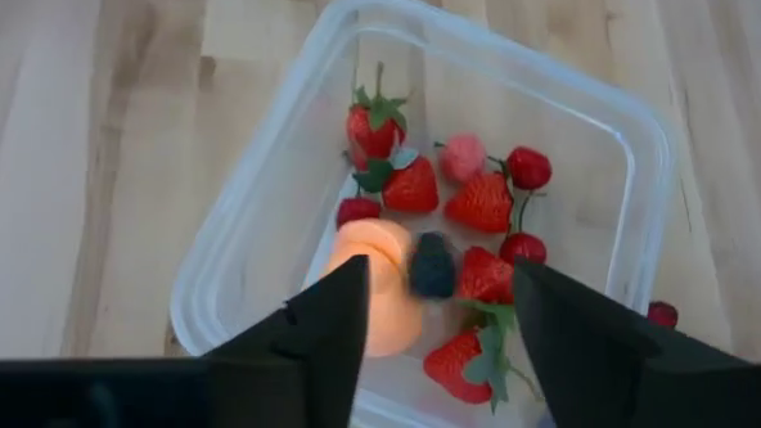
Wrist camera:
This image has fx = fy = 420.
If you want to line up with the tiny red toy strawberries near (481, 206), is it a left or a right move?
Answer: Going by the photo, right.
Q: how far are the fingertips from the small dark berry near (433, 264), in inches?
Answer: I estimate 2.6 in.
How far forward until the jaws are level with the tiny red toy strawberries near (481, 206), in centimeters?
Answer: Around 11.0 cm to go.
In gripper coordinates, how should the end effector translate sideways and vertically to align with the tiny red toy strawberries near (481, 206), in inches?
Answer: The gripper should go 1.2 in to the right and 0.9 in down.
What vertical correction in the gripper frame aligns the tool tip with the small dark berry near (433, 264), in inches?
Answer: The up/down offset of the small dark berry near (433, 264) from the tool axis, in the gripper's own frame, is 1.1 in down.
